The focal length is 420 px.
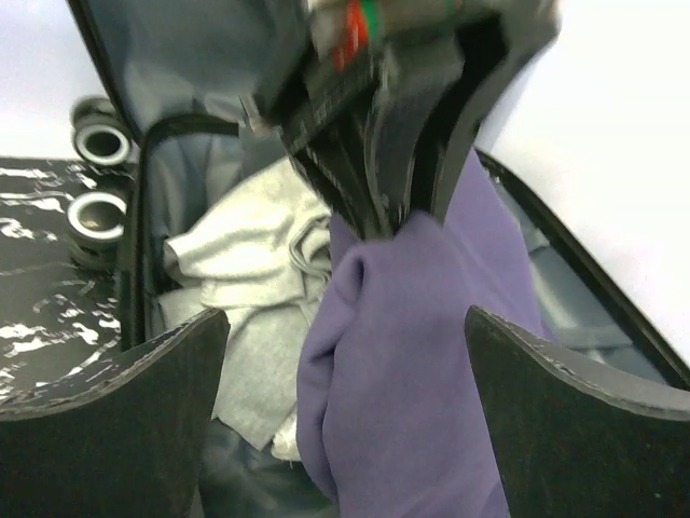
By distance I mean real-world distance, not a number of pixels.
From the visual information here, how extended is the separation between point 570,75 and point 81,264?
526 mm

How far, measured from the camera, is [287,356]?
295 millimetres

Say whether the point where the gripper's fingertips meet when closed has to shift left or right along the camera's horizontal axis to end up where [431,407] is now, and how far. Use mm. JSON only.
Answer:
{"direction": "right", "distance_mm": 31}

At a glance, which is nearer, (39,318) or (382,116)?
(382,116)

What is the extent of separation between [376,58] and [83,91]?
0.460 m

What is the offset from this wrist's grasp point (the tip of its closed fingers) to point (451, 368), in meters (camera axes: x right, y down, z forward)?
(0.039, 0.019, 0.006)

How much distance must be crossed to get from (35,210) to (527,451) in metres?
0.460

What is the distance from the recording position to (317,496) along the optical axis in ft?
0.962

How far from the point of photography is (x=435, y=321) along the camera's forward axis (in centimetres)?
15.2

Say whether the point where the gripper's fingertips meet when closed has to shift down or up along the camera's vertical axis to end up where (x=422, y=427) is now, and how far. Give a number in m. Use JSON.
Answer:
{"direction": "down", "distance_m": 0.039}

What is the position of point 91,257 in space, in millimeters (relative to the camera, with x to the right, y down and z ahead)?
(-220, -5, 357)

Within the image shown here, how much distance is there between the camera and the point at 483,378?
13.0 cm

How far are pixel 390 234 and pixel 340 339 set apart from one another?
47 millimetres

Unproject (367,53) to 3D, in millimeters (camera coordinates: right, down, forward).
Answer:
(4, -51, 102)

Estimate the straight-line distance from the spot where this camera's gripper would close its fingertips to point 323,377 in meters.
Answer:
0.025

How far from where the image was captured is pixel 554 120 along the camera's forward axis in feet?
1.551

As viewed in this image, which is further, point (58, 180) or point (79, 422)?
point (58, 180)

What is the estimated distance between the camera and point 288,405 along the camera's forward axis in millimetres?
286

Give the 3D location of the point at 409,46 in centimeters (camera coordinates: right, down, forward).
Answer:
(1.4, -5.2, 10.0)

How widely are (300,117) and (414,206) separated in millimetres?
61

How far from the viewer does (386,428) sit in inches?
5.82

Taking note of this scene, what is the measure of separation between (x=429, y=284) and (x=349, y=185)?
0.051m

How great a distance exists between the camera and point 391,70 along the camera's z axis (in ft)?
0.321

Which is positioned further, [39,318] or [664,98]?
[664,98]

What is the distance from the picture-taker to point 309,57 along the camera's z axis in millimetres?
125

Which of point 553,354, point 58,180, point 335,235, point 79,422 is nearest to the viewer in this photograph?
point 79,422

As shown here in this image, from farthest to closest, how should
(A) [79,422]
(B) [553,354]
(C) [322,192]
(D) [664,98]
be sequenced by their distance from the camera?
1. (D) [664,98]
2. (C) [322,192]
3. (B) [553,354]
4. (A) [79,422]
